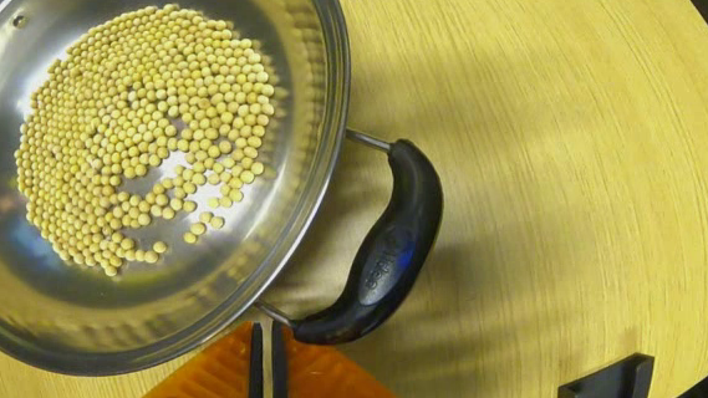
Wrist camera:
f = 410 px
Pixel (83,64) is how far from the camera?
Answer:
approx. 18.9 cm
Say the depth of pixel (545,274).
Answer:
approx. 17.5 cm
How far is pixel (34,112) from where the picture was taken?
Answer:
approx. 18.7 cm
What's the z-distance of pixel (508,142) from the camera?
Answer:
approx. 18.7 cm
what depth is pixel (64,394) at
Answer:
approx. 17.1 cm
